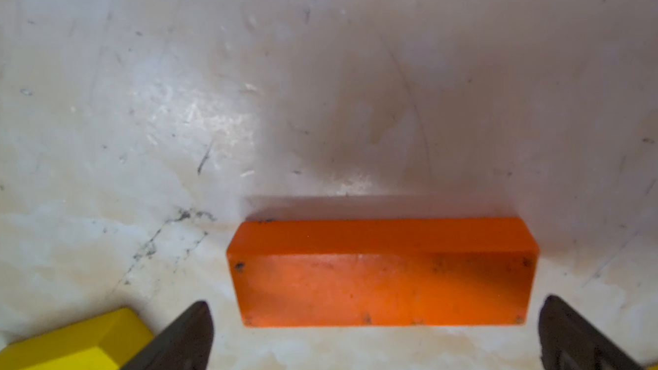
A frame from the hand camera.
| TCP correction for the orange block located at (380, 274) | right 3 mm, up 12 mm |
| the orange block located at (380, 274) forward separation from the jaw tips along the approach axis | 7 mm |
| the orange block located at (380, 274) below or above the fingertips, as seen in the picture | above |
